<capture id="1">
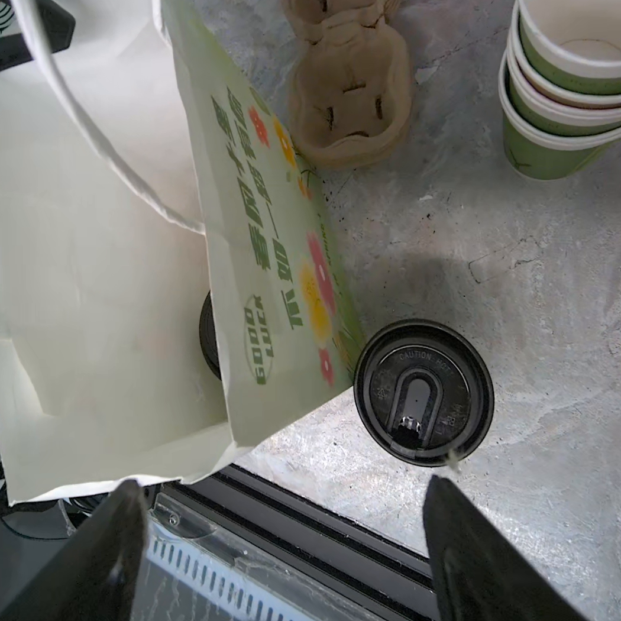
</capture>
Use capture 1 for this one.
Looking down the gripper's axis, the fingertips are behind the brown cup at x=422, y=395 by 13.1 centimeters.
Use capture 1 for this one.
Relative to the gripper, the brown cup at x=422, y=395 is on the right.
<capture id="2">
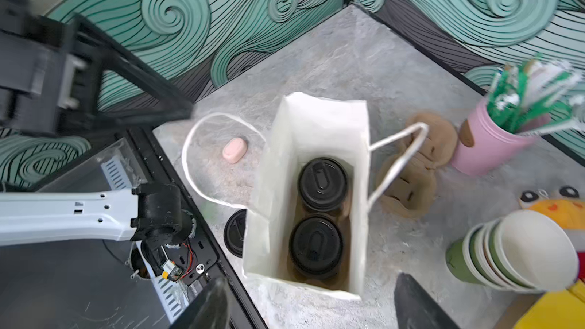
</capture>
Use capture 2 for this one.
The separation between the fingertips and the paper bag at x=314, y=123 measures 28.7 centimeters.
